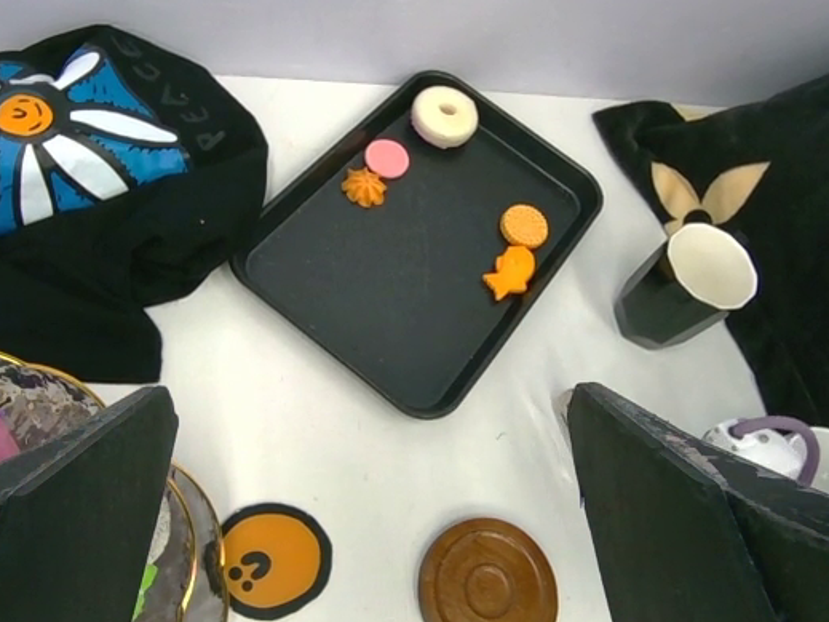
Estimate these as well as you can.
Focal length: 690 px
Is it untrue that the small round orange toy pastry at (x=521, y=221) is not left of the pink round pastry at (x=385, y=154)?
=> no
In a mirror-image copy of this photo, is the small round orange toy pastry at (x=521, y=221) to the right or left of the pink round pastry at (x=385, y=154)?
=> left
